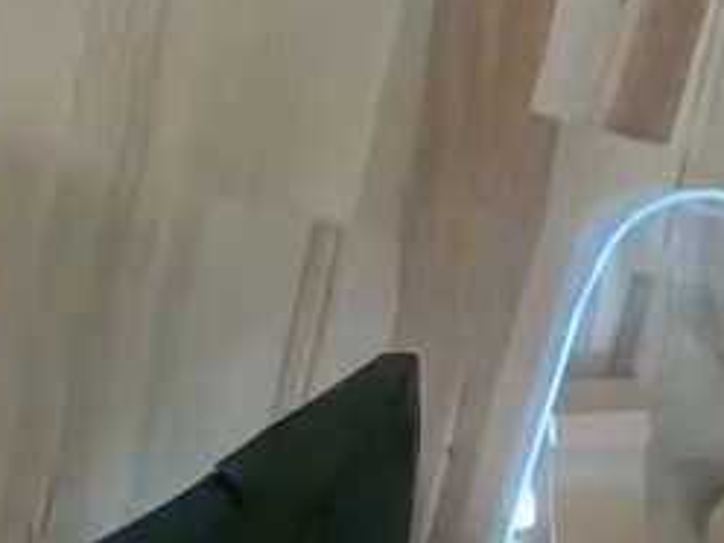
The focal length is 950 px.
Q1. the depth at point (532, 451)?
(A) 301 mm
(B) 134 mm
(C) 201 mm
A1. (A)

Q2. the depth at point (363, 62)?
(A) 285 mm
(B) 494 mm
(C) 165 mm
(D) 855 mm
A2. (A)

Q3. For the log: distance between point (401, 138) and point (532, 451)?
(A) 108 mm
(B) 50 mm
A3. (A)

